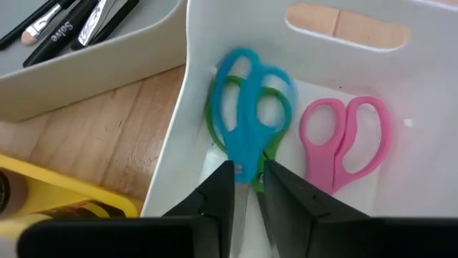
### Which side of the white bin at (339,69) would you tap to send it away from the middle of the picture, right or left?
Left.

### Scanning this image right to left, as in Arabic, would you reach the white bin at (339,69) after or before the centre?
Before.

